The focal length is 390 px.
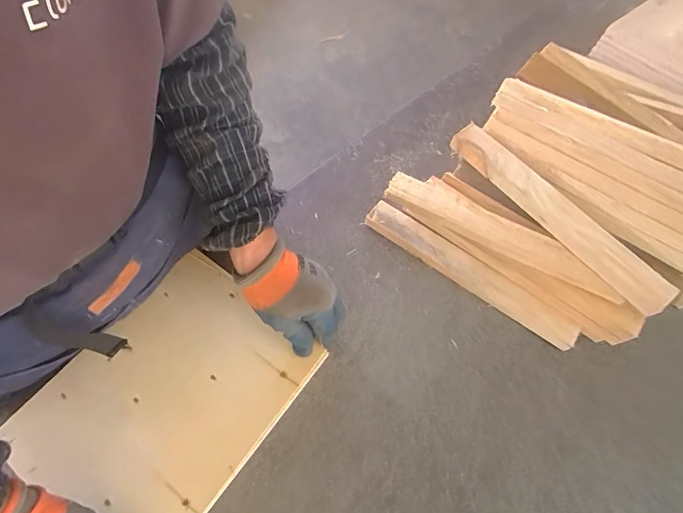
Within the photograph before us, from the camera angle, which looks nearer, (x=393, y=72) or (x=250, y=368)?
(x=250, y=368)

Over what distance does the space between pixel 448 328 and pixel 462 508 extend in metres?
0.196

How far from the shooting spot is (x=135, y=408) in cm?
41.5

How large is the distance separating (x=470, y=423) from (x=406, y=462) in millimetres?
88

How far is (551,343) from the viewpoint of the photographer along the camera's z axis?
0.519 meters

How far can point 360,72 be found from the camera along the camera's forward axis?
199.5 centimetres

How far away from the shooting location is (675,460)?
0.482m

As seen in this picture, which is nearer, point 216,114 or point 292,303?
point 216,114

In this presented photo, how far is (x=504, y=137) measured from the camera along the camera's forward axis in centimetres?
54.0

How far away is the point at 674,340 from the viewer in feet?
1.834

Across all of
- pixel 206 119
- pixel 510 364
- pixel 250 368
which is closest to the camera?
pixel 206 119

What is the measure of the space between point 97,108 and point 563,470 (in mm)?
566

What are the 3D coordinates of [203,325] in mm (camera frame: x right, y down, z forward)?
(-173, 85, 467)

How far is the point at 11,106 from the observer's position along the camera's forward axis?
17.9 centimetres

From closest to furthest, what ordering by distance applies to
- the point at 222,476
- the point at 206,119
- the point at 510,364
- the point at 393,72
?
1. the point at 206,119
2. the point at 222,476
3. the point at 510,364
4. the point at 393,72

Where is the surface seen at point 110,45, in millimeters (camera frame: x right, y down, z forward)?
(-142, -128, 224)

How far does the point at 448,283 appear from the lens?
543mm

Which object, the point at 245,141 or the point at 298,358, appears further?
the point at 298,358

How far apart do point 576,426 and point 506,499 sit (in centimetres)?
12.1

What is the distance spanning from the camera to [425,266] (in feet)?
1.812

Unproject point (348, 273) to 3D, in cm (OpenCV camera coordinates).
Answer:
(0.8, 2.3, 53.9)

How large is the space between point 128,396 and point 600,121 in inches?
26.16

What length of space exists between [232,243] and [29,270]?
0.540ft
